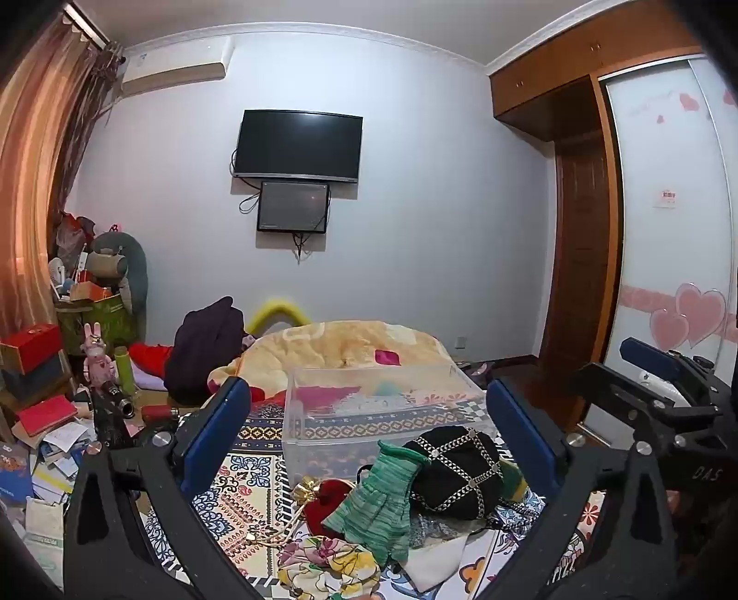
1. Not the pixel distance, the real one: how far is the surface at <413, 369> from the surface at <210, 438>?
15 in.
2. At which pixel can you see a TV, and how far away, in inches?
<298, 143>, 56 in
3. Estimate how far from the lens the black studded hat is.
8 in.
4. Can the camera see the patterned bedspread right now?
Yes.
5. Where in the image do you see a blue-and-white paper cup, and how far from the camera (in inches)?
Not visible.
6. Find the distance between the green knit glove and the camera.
7 in.
